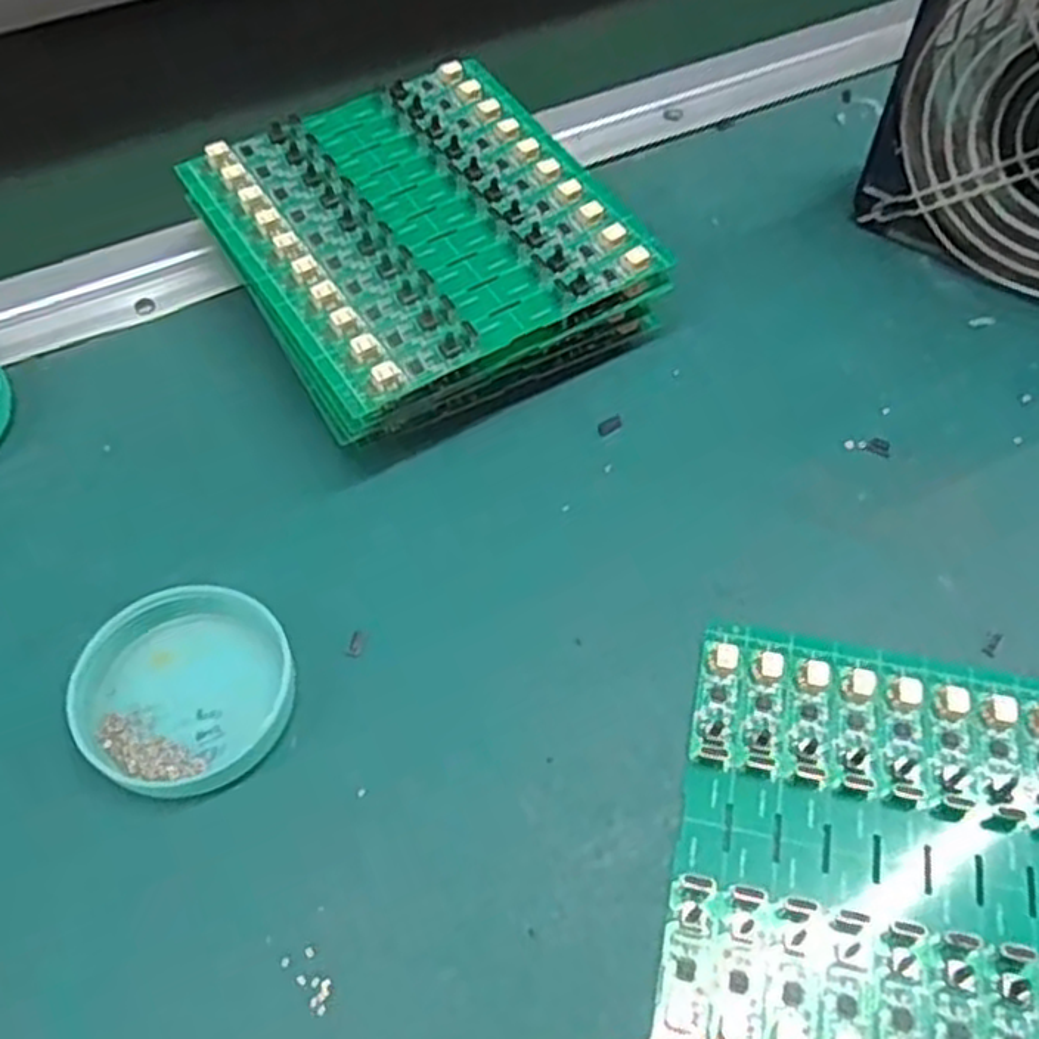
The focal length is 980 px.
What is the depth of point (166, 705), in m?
0.30
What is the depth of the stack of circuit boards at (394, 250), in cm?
38.6
